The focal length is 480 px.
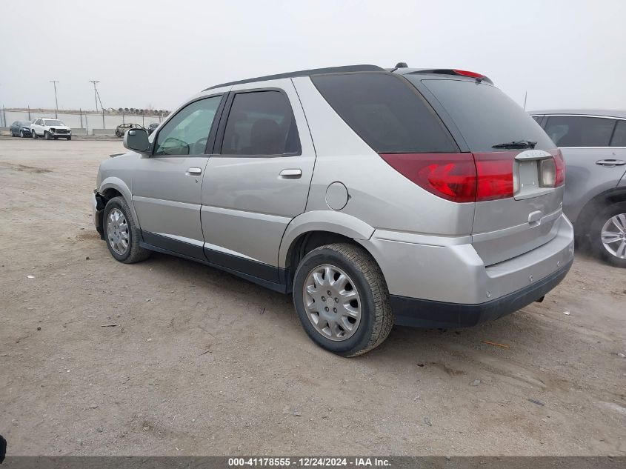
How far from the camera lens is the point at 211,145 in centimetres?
400

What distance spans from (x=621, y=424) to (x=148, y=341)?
2.97m

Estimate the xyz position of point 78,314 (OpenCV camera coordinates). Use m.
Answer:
(-1.89, 0.65, 3.88)

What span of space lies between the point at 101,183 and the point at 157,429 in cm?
365

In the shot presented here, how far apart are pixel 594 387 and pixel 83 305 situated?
12.6 ft

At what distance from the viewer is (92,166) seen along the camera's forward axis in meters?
15.8

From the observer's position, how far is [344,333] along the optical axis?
3166 mm

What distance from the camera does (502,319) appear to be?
3.91 m

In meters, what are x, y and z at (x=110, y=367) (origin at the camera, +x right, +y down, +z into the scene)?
(-1.30, 0.85, 3.08)

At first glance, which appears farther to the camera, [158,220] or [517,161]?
[158,220]

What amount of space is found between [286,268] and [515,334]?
5.95 feet

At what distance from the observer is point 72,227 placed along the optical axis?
687 centimetres

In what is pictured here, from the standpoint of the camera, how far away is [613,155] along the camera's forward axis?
5434 millimetres

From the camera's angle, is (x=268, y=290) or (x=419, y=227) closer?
(x=419, y=227)

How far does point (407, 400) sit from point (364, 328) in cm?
49

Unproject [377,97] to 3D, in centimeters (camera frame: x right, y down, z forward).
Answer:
(41, -86, 303)

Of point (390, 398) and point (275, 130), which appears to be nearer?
point (390, 398)

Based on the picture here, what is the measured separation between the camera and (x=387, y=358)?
128 inches

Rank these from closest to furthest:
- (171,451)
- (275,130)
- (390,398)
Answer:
(171,451)
(390,398)
(275,130)

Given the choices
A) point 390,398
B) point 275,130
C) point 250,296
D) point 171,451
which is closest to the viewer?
point 171,451

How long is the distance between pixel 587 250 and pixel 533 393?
3.74 meters

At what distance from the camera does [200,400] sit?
2744 mm

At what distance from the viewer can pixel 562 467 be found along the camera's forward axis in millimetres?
2240
